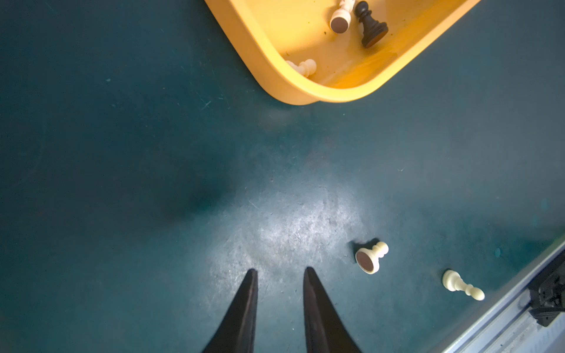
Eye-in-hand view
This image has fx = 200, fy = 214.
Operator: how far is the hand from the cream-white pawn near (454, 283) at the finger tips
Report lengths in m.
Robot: 0.239
